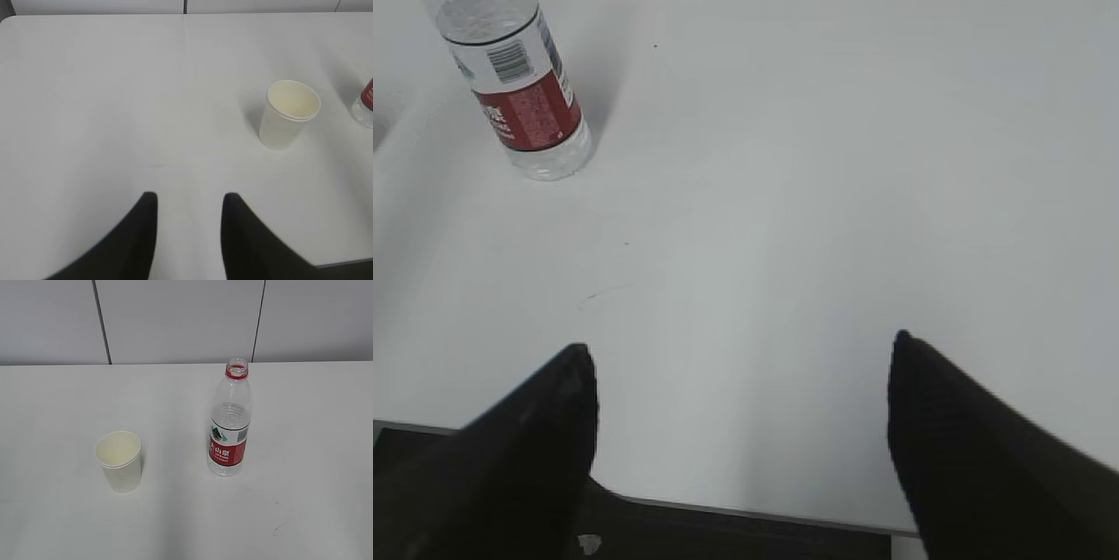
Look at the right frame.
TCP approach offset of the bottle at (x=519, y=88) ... 27.9 centimetres
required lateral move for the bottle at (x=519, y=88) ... left
